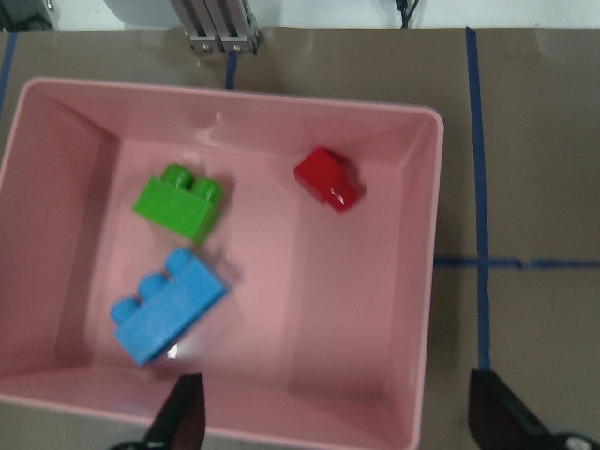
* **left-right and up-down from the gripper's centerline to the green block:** left: 12 cm; up: 6 cm
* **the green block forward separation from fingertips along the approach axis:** 24 cm
